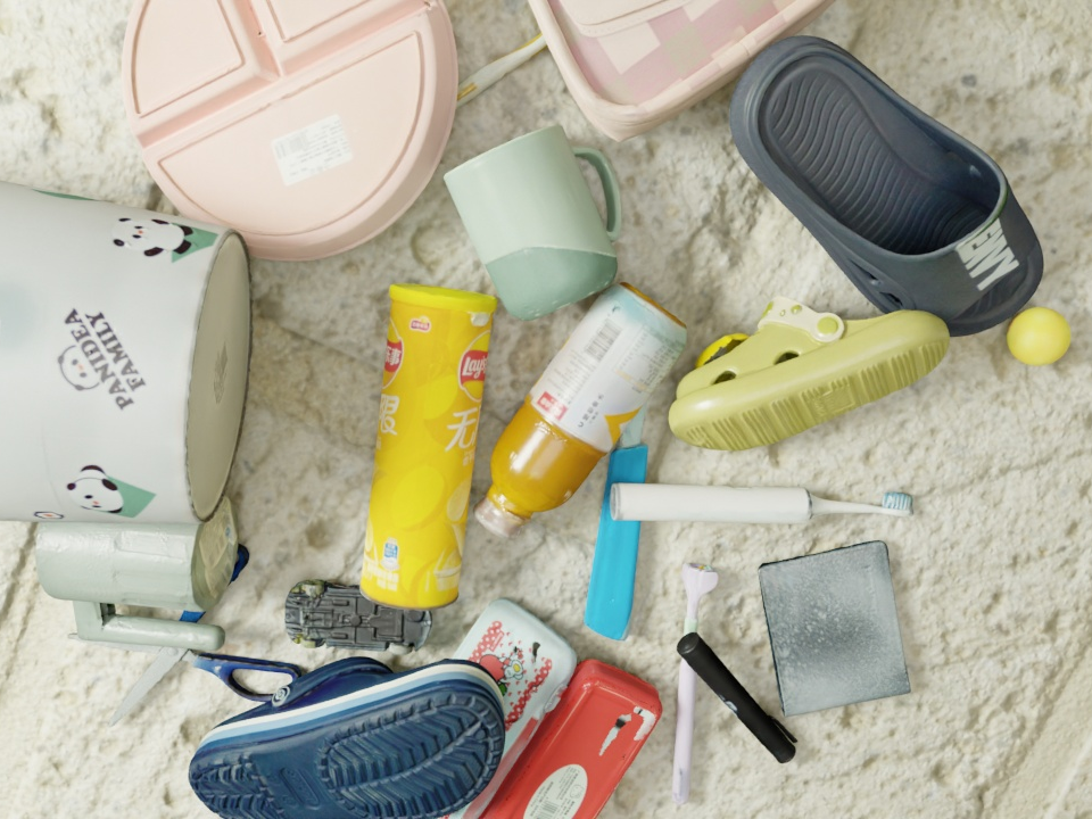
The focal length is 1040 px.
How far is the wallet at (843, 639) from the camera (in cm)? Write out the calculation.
Edges: (821, 552), (848, 704)
Real span parallel to the image plane ≈ 11.3 cm
Apparent span = √((848 - 821)² + (704 - 552)²) = 154 px
Depth = focal length · real span / apparent span = 1040 · 11.3 / 154 = 76.3 cm
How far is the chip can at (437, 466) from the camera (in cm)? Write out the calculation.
Edges: (442, 286), (406, 608)
Real span parallel to the image plane ≈ 21.9 cm
Apparent span = √((442 - 406)² + (608 - 286)²) = 324 px
Depth = focal length · real span / apparent span = 1040 · 21.9 / 324 = 70.3 cm
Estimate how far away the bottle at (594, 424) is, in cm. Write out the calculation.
Edges: (654, 301), (489, 531)
Real span parallel to the image plane ≈ 19.2 cm
Apparent span = √((654 - 489)² + (531 - 301)²) = 283 px
Depth = focal length · real span / apparent span = 1040 · 19.2 / 283 = 70.6 cm
